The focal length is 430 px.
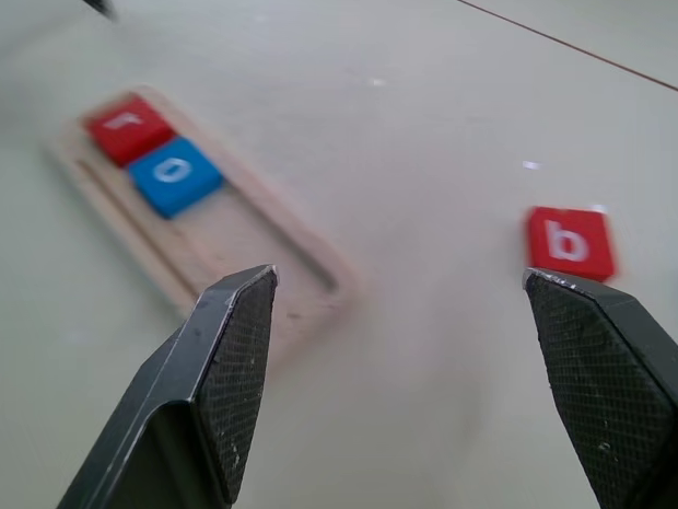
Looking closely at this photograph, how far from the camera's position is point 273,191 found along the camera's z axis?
0.678 ft

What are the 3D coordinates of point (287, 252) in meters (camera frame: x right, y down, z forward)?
(-0.023, -0.001, 0.187)

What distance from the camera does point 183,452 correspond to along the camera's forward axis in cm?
6.0

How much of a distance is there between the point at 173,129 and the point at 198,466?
19.5 centimetres

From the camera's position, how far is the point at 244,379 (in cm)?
7.5

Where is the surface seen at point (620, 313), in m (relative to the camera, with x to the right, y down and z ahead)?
(0.047, 0.010, 0.072)

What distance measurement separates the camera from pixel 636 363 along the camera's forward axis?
0.063 metres

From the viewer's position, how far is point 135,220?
0.627 ft

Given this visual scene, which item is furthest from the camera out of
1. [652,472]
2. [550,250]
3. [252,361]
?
[550,250]

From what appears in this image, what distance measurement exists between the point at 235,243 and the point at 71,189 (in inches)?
3.49

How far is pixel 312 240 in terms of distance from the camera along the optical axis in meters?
0.191

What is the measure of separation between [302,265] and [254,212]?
0.037 meters

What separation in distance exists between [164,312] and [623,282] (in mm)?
185

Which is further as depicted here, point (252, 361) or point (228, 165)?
point (228, 165)

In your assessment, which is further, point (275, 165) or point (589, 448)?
point (275, 165)

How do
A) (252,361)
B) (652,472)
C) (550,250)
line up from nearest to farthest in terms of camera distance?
1. (652,472)
2. (252,361)
3. (550,250)

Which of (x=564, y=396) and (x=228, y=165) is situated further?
(x=228, y=165)

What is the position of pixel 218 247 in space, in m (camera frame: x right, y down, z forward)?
(-0.052, -0.003, 0.186)

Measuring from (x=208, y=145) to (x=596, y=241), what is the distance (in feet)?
0.609

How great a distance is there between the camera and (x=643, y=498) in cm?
6.2

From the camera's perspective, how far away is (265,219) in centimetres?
19.7

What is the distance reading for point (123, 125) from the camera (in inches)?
8.60
